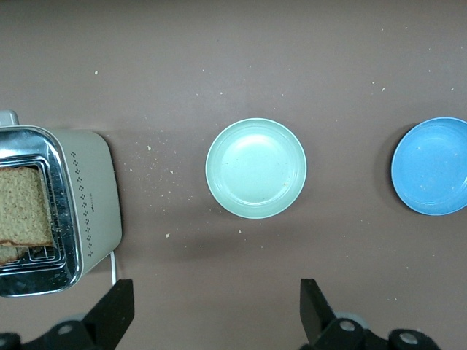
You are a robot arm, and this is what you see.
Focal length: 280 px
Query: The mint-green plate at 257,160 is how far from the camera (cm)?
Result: Looks like 57.0 centimeters.
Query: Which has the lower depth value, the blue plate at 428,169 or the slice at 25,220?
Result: It looks like the slice is nearer.
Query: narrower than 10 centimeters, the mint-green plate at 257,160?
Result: No.
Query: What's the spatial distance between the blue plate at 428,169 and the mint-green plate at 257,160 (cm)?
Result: Close to 35.2 centimeters.
